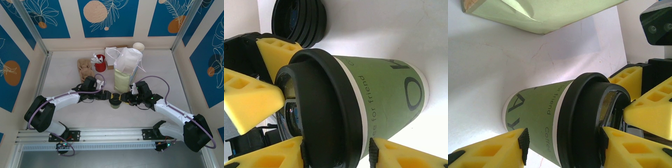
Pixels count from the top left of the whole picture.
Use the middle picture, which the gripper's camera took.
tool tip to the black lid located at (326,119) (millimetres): 19
